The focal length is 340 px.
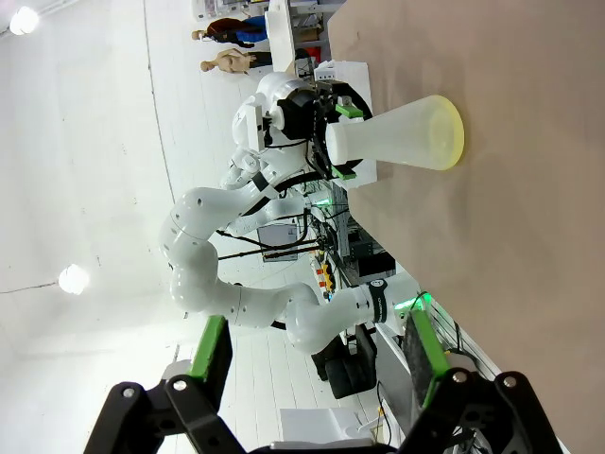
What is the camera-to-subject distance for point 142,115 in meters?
3.767

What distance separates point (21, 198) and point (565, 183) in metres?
5.427

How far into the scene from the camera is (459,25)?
336mm

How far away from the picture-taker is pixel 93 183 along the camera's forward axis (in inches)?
152.39

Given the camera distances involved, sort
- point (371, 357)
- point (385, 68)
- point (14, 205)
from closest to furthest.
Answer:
point (385, 68), point (371, 357), point (14, 205)

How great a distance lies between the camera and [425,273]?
0.593 m

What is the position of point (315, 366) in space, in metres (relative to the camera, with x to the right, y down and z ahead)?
(0.090, 1.334, 3.264)

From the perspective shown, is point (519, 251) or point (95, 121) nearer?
point (519, 251)

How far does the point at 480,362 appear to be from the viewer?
65.7 cm

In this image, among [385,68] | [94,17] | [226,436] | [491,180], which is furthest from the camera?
[94,17]

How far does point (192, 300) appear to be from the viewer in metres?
0.748

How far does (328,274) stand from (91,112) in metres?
3.696

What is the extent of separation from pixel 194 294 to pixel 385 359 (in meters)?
0.780

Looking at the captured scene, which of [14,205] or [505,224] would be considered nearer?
[505,224]

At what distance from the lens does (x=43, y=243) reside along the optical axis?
3.896 metres

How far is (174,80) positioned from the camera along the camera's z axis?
3715 millimetres

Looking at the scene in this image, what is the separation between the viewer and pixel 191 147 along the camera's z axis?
4.043 m

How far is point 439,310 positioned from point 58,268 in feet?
16.810

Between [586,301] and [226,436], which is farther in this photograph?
[586,301]

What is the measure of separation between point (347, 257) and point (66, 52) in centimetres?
433.5

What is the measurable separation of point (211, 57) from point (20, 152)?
2969mm

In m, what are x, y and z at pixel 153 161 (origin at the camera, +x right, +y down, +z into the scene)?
(-1.936, -0.914, 3.992)

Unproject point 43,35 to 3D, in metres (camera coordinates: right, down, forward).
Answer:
(-3.524, -2.648, 3.018)
